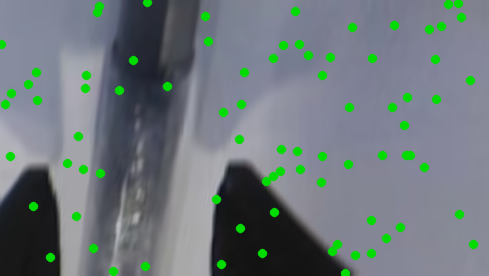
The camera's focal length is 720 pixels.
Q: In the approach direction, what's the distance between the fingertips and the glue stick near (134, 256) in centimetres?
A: That'd be 0.8 cm.
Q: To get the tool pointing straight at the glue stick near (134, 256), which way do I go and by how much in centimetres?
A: Move 0.0 cm to the right and 2.2 cm down to align with the glue stick near (134, 256).
